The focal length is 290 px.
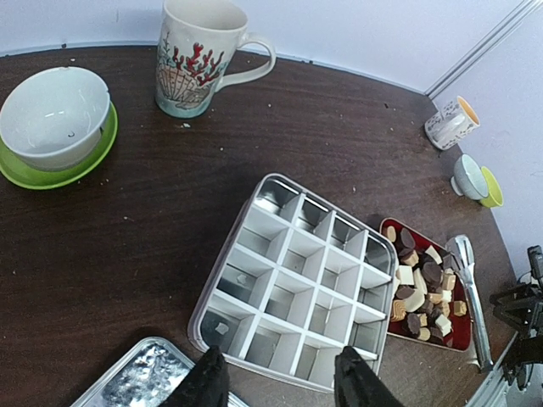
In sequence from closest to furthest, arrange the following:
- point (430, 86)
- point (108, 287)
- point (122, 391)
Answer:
point (122, 391) < point (108, 287) < point (430, 86)

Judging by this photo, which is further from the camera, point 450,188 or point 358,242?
point 450,188

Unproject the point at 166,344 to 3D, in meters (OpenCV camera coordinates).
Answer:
(-0.101, 0.119, 0.224)

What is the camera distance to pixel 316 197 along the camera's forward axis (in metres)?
0.294

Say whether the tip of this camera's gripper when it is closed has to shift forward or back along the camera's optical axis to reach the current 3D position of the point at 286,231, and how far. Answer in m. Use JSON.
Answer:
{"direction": "forward", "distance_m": 0.175}

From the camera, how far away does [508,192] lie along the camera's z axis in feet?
2.061

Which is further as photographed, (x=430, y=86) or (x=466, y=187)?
(x=430, y=86)

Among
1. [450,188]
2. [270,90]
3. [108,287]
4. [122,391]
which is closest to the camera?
[122,391]

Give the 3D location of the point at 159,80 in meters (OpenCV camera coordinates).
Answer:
(-0.137, -0.152, 0.286)

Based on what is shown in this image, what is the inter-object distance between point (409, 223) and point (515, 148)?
508 mm

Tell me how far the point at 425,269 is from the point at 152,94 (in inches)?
17.70

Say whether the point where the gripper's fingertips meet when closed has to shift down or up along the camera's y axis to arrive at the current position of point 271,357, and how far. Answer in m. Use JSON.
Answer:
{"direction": "down", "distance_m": 0.088}

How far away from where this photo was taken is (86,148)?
21.7 centimetres

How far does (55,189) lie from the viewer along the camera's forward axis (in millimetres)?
233

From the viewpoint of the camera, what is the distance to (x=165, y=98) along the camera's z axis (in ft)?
1.006

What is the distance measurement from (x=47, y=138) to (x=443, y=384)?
2.033 feet

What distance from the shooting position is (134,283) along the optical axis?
23.7 centimetres

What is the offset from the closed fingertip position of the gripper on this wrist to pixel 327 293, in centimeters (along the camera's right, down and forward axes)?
(4.5, 2.4, 16.5)

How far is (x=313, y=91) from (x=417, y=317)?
40.7 centimetres

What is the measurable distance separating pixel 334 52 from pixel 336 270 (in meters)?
0.482

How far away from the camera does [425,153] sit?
57.2 centimetres

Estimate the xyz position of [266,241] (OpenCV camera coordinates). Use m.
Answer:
(-0.012, 0.030, 0.295)

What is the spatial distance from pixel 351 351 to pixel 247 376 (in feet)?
0.667

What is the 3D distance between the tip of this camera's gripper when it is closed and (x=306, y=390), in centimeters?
21.7

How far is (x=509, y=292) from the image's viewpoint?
40.2 cm

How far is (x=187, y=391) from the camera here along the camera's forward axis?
2.46 inches

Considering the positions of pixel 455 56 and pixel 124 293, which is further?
pixel 455 56
